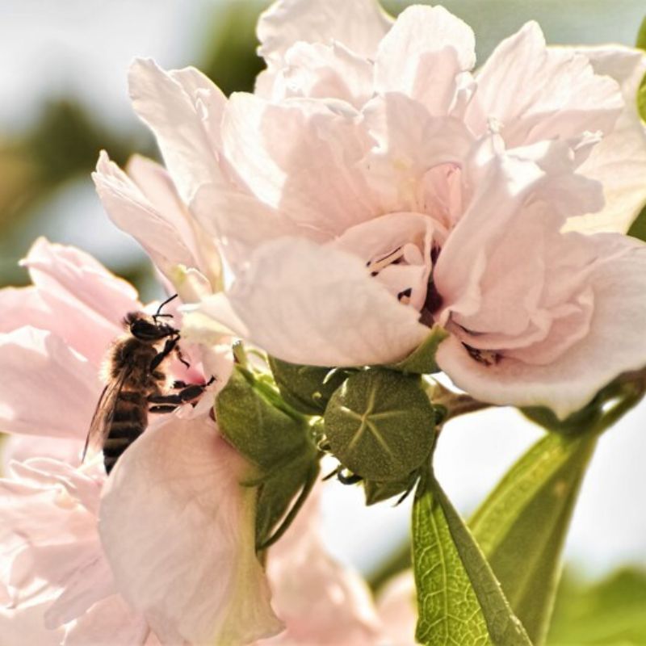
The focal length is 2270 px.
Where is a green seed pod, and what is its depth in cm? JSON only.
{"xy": [380, 424], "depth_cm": 16.5}
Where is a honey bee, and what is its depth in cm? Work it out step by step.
Position in the image: (136, 384)
Edges: (106, 470), (175, 294)
Span in the image = √((175 − 106)² + (470 − 294)²) = 189 px
Real span ≈ 1.6 cm
Depth = focal length × real span ÷ span in the image = 2270 × 1.6 ÷ 189 = 19.2 cm
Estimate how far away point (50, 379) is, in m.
0.18
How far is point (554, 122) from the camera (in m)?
0.16
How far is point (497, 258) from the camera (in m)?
0.16
